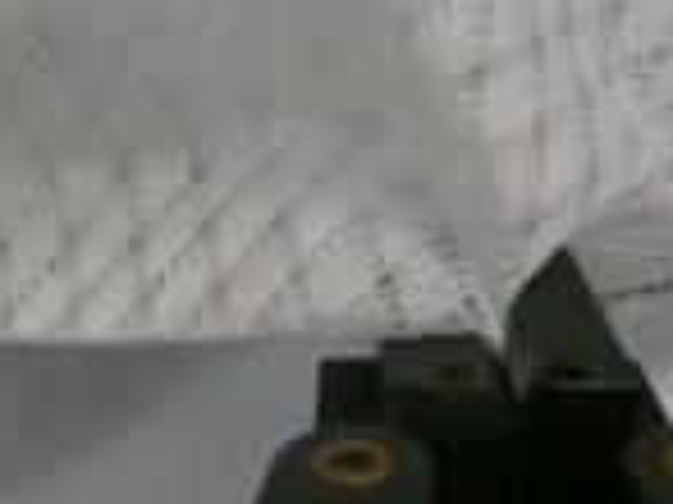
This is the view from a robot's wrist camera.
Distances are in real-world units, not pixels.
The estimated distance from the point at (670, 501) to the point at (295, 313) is 4.9 centimeters.
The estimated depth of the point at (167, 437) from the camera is 16.0 centimeters.
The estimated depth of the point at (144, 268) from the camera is 11.6 centimeters.
